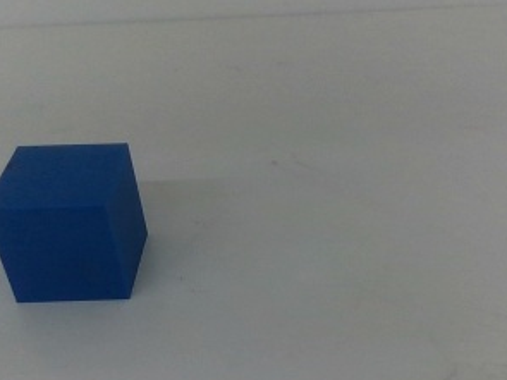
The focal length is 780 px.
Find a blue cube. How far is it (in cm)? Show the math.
Pixel: (62, 222)
Endpoints: (62, 144), (67, 299)
Apparent span = √((67 - 62)² + (299 - 144)²) = 155 px
Real span ≈ 7.0 cm
Distance from the camera = focal length × real span / apparent span = 780 × 7.0 / 155 = 35.2 cm
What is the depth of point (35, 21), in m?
0.598
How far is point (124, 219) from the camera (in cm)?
34.2
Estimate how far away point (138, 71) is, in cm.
53.2
